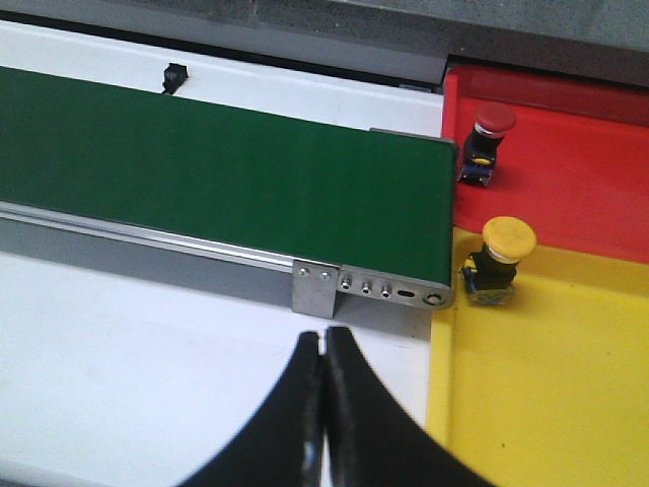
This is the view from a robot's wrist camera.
The red button at <494, 117> and the yellow tray at <539, 390> differ in depth, and the closer of them is the yellow tray.
The width across the red button at <494, 117> works out to 34 millimetres.
Measured from the camera, the closer of the red tray at <571, 175> and the yellow button at <510, 238> is the yellow button.
In the real scene, the yellow button at <510, 238> and the yellow tray at <539, 390> are separated by 113 millimetres, point to point.
